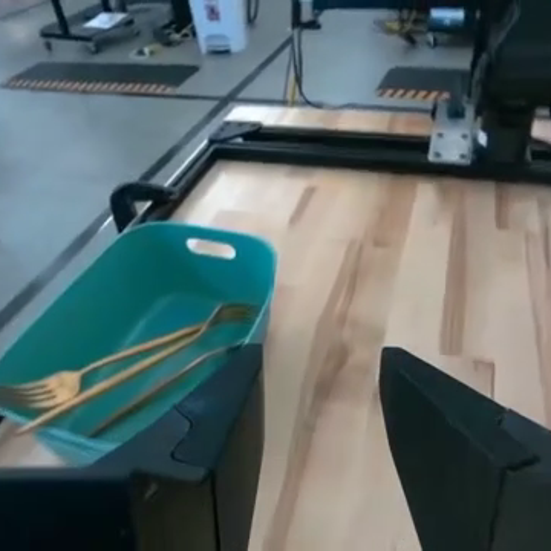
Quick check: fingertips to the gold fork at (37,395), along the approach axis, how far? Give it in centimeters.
Approximately 18.4 cm.

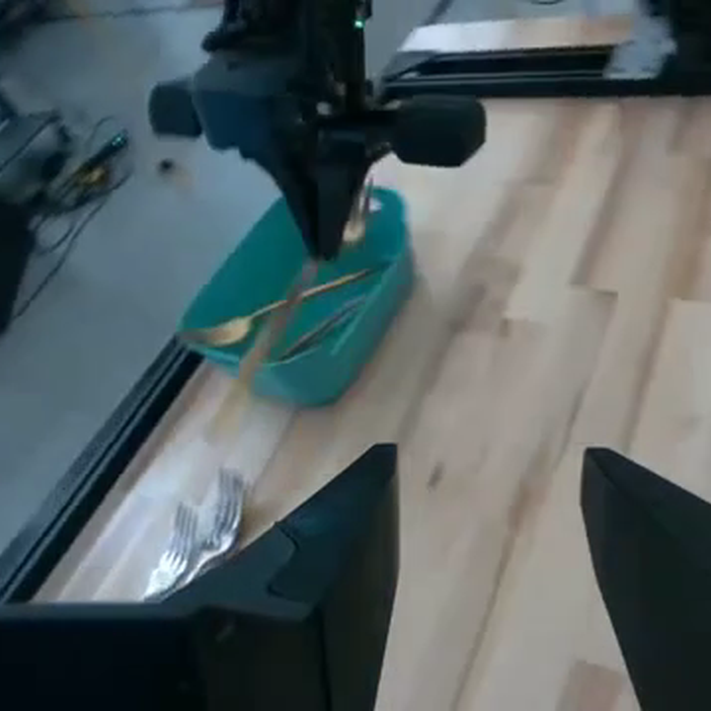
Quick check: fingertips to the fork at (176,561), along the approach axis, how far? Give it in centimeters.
Approximately 30.4 cm.

